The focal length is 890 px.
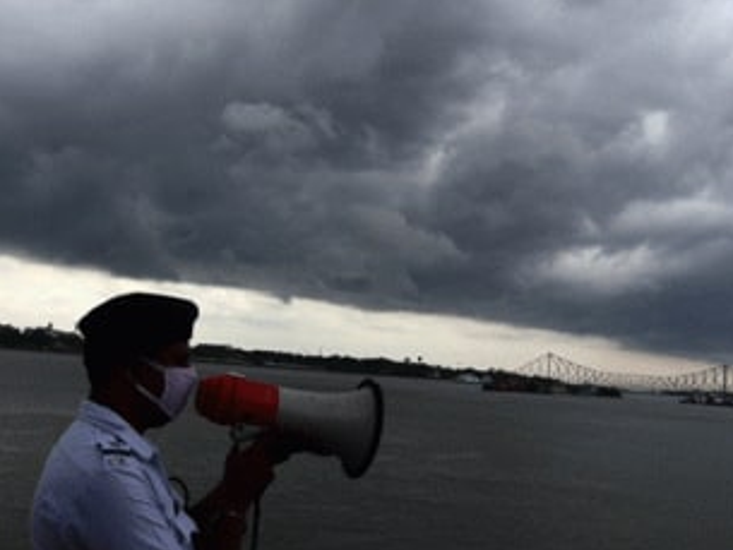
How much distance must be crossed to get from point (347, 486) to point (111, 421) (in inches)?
1102

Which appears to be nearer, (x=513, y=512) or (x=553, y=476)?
(x=513, y=512)

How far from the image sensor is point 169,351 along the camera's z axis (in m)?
2.65

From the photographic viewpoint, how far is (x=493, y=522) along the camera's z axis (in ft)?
79.4

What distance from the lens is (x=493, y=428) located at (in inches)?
2804

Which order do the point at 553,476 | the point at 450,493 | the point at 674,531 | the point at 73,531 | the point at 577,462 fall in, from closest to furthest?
the point at 73,531, the point at 674,531, the point at 450,493, the point at 553,476, the point at 577,462

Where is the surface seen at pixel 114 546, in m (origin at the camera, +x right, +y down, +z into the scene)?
(-0.68, 0.73, 2.33)

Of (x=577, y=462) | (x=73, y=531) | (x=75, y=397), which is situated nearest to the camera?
(x=73, y=531)

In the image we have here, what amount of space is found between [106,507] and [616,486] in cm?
3604

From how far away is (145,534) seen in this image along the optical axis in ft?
7.72

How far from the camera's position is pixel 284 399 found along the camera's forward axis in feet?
9.33

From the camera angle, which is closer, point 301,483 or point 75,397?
point 301,483

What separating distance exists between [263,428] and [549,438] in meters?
63.7

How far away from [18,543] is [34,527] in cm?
1681

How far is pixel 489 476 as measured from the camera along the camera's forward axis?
117ft

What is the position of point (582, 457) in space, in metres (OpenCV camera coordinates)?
(11.84, 10.13, 49.02)

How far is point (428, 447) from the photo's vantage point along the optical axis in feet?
157

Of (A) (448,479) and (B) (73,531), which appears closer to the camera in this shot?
(B) (73,531)

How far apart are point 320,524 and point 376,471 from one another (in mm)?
12421

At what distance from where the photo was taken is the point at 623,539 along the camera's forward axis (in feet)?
76.4

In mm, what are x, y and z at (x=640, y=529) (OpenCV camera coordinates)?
(7674, 7204, 25039)

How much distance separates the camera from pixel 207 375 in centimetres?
276

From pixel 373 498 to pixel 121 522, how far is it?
83.2 ft
